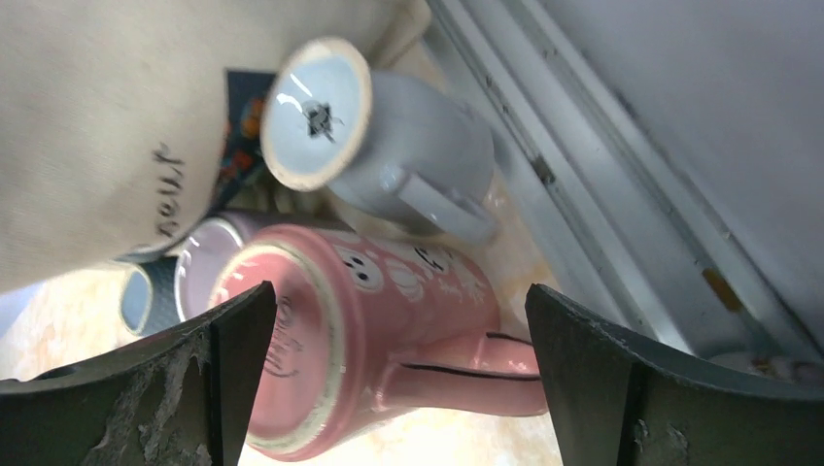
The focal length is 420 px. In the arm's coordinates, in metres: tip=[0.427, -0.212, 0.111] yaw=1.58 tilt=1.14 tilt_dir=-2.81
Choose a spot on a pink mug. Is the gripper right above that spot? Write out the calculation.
Pink mug: at (390, 347)
Going straight down, the gripper lands at: (428, 295)
Gap right in the image ≈ -0.001 m
Gap up in the image ≈ -0.018 m
Image right, in the arm's axes = (cos(yaw), sin(yaw)) = (cos(1.58), sin(1.58)) = (-0.009, 1.000)
Image up, in the arm's axes = (-sin(yaw), cos(yaw)) = (-1.000, -0.009)
Move = gap right × image right + gap up × image up = -0.001 × (-0.009, 1.000) + (-0.018) × (-1.000, -0.009) = (0.018, -0.001) m
Target = tip + move = (0.427, -0.212) + (0.018, -0.001) = (0.445, -0.213) m
Distance to move = √(0.018² + (-0.001)²) = 0.018 m
Lined up (within 0.02 m)? 0.018 < 0.02, so yes
